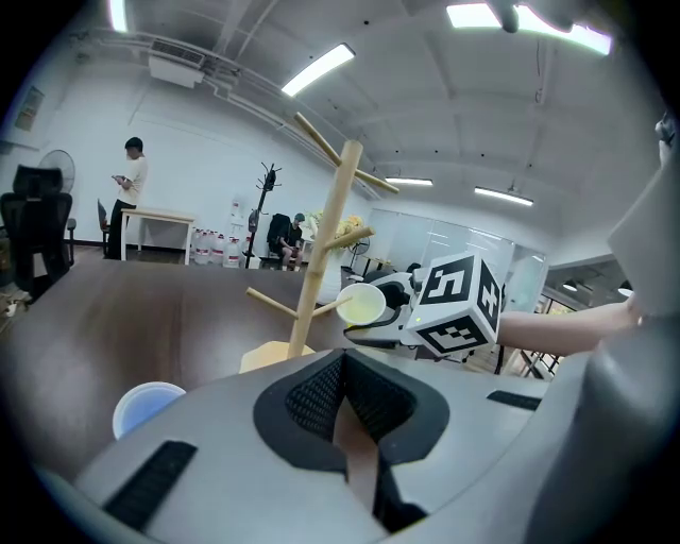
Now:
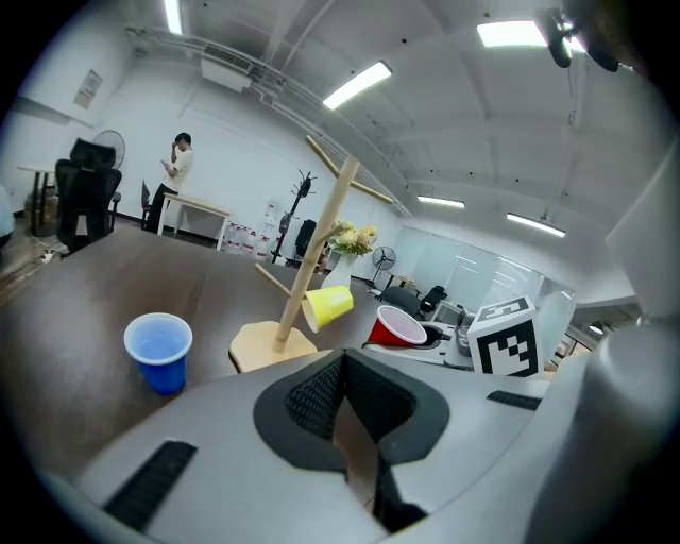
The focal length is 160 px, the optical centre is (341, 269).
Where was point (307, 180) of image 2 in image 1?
[271, 172]
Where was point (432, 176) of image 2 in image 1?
[398, 157]
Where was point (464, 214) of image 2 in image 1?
[433, 191]
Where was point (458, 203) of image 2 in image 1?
[426, 181]
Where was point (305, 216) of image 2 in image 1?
[273, 210]
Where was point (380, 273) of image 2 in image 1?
[357, 258]
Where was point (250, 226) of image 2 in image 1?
[216, 230]
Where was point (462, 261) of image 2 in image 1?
[435, 237]
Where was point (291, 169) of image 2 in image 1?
[252, 163]
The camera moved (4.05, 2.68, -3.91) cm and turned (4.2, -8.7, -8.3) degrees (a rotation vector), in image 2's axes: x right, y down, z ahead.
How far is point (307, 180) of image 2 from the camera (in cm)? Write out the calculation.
Same point in image 1: (271, 172)
Lens distortion: too large to triangulate
Depth by eye ≈ 215.0 cm
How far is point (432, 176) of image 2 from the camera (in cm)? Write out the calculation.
Same point in image 1: (398, 157)
Lens distortion: too large to triangulate
Depth by eye ≈ 350.9 cm
